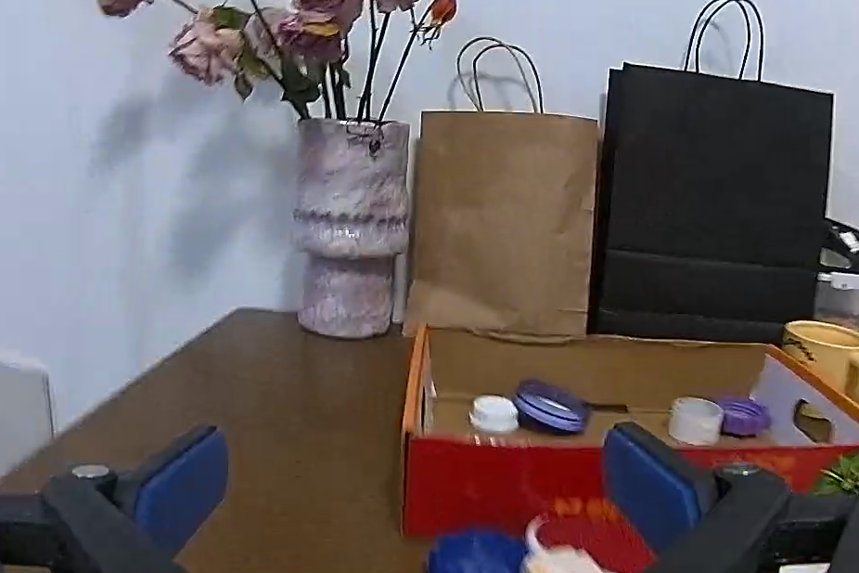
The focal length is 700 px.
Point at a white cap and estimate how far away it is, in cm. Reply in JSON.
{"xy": [696, 420], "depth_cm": 52.9}
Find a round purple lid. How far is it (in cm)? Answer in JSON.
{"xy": [552, 406], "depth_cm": 54.2}
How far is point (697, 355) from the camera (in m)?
0.591
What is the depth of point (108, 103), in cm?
87.7
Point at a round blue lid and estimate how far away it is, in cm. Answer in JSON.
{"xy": [470, 564], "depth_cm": 33.2}
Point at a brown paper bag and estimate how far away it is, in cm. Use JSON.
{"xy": [501, 225], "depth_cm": 76.9}
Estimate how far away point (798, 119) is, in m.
0.662
